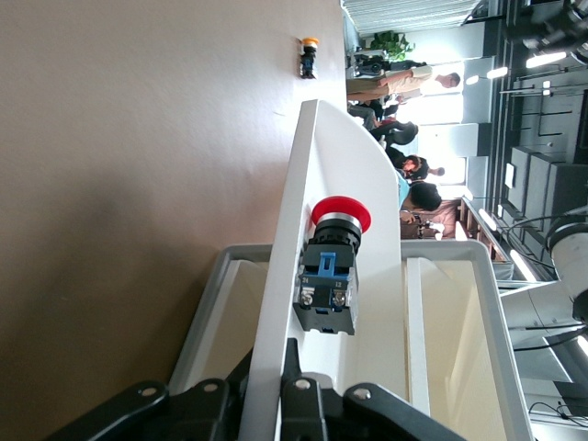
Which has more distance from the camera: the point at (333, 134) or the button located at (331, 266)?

point at (333, 134)

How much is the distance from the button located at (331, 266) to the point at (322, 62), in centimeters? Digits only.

96.3

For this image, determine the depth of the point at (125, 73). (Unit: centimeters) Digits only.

27.3

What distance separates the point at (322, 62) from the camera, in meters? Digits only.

1.025

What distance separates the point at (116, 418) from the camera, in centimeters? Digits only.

10.0

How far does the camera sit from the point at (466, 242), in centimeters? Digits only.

35.7

